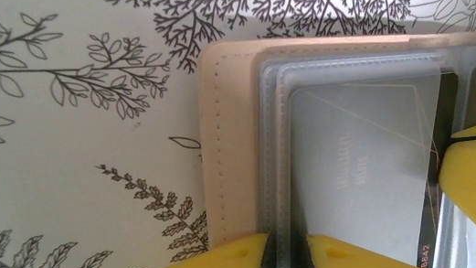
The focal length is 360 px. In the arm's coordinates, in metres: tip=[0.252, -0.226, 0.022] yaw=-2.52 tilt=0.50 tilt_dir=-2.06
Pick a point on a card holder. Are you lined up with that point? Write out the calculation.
Card holder: at (225, 138)
Spot straight below the gripper: (288, 249)
Gap right in the image ~ -0.015 m
Gap up in the image ~ 0.033 m
Image right, in the arm's axes = (cos(yaw), sin(yaw)) = (cos(-2.52), sin(-2.52)) = (-0.813, -0.582)
Image up, in the arm's axes = (-sin(yaw), cos(yaw)) = (0.582, -0.813)
Move = gap right * image right + gap up * image up = -0.015 * (-0.813, -0.582) + 0.033 * (0.582, -0.813) = (0.031, -0.018) m
Target = tip + move = (0.252, -0.226) + (0.031, -0.018) = (0.283, -0.244) m
Distance to move = sqrt(0.031**2 + (-0.018)**2) = 0.036 m
Lined up (within 0.02 m)? 0.036 >= 0.02, so no
